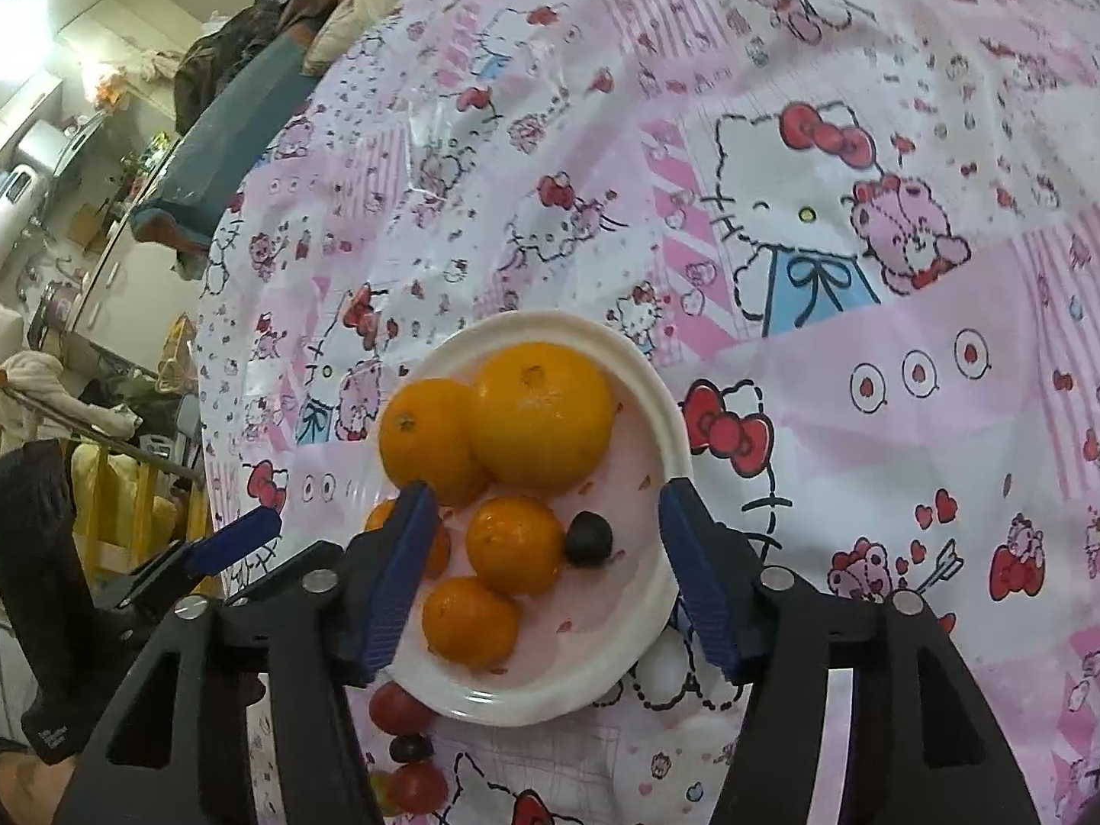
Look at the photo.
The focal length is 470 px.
Q1. If the column index for the small red tomato at (398, 714) were accidentally copied from the dark grape at (589, 538), would it be too large or too small, with columns numbered left to right?
A1. too large

Q2. In a left-right flipped copy of this picture, which side would the dark grape at (589, 538) be on relative to the small red tomato at (398, 714), left or right?
A2. left

Q3. Is it a mistake to think the orange at (542, 404) is larger in real life than the small red tomato at (398, 714)?
A3. no

Q4. Compared with the orange at (542, 404), is the dark grape at (589, 538) the object that calls for a narrower grip from the robot hand?
A4. yes

Q5. If this image loads line by line from the top down, which of the dark grape at (589, 538) or the orange at (542, 404) appears on screen first?
A5. the orange

